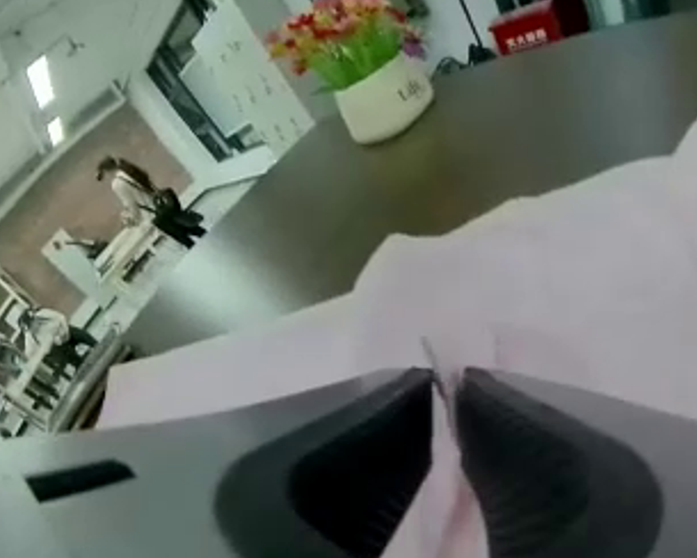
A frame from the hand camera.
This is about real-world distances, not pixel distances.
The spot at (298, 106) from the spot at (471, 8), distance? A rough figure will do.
161 centimetres
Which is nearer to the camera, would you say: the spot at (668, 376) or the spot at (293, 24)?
the spot at (668, 376)
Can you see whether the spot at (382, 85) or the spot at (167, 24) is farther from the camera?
the spot at (167, 24)
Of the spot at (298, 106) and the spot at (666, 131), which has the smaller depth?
the spot at (666, 131)
